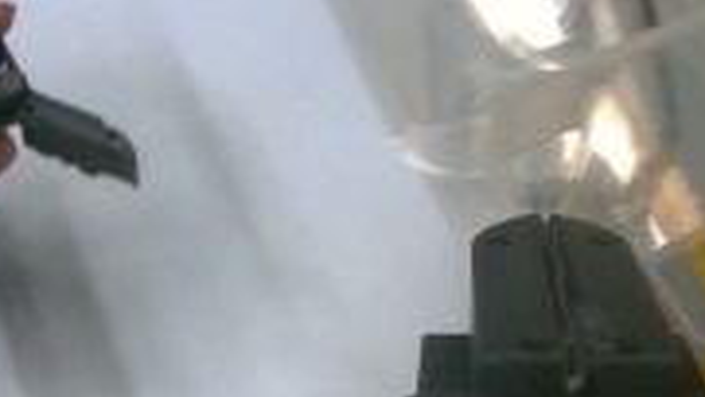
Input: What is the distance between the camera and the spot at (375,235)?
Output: 392 mm
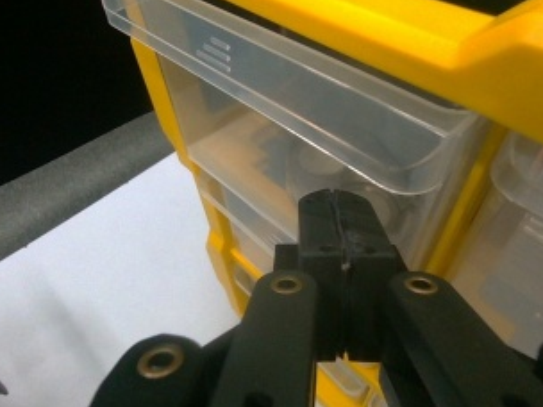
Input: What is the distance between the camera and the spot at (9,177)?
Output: 1250 mm
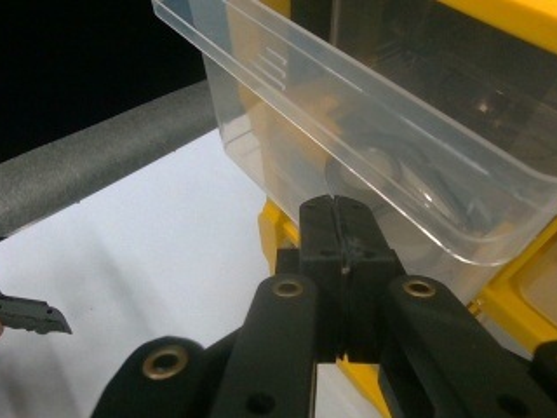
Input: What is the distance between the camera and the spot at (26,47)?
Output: 1025 mm
